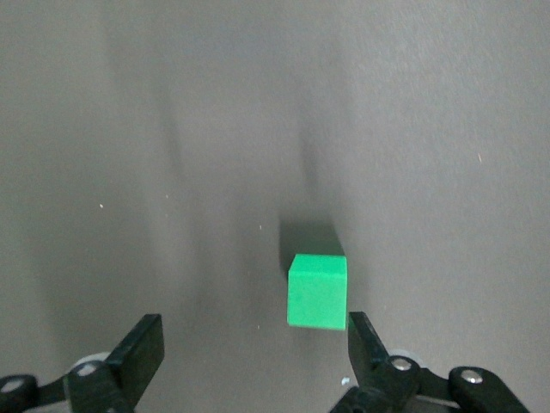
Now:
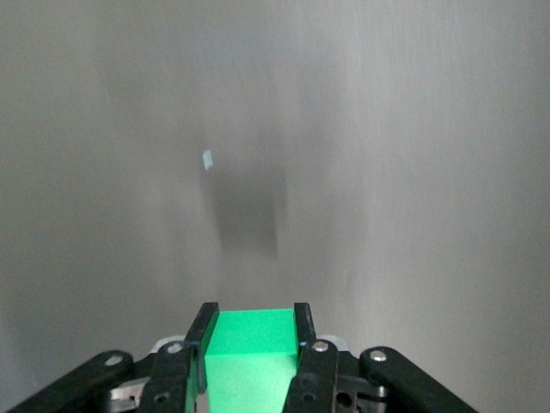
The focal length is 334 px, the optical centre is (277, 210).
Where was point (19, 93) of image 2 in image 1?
[181, 324]
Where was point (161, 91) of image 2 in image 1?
[304, 330]
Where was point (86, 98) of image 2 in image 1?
[238, 331]
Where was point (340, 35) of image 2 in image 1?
[466, 295]
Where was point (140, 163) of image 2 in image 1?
[283, 383]
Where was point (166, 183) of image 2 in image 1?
[306, 400]
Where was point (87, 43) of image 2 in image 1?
[241, 291]
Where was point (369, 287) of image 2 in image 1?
out of view
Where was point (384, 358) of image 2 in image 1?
on the gripper
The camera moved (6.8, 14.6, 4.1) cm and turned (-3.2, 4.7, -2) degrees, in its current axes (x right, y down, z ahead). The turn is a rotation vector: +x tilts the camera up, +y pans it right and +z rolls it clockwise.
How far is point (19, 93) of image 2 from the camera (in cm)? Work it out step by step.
Same point in image 1: (181, 324)
Lens distortion: small
Without the rotation = (181, 324) rotated by (3.2, -4.7, 2) degrees = (149, 302)
Parallax in y = 302 - 93 = 209 px
Pixels from centre = 302 - 210 = 92 px
Depth = (focal length × move down - pixels from centre × move ahead) / parallax = (334 × 14.6 - 92 × 4.1) / 209 = (4876.4 - 377.2) / 209 = 4499.2 / 209 = 21.5 cm
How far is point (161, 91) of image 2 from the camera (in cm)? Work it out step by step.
Same point in image 1: (304, 330)
Lens distortion: small
Without the rotation = (304, 330) rotated by (3.2, -4.7, 2) degrees = (273, 309)
Parallax in y = 309 - 91 = 218 px
Pixels from centre = 309 - 210 = 99 px
Depth = (focal length × move down - pixels from centre × move ahead) / parallax = (334 × 14.6 - 99 × 4.1) / 218 = (4876.4 - 405.9) / 218 = 4470.5 / 218 = 20.5 cm
